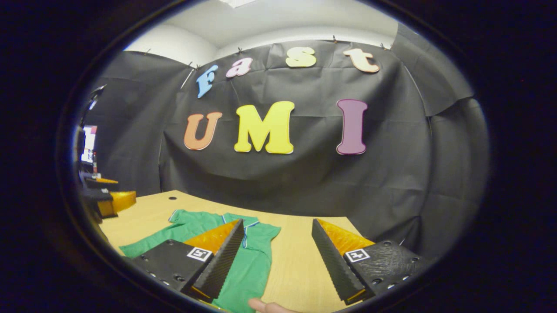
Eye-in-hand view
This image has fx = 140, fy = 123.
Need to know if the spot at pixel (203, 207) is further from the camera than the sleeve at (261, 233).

yes

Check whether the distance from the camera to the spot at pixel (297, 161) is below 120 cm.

yes

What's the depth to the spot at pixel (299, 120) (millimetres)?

Estimated at 662 mm.

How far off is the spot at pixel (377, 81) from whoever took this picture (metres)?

Approximately 0.503 m.

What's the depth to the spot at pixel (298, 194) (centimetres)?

70.2 cm or so.

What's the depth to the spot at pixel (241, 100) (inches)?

It's roughly 30.5 in from the lens.

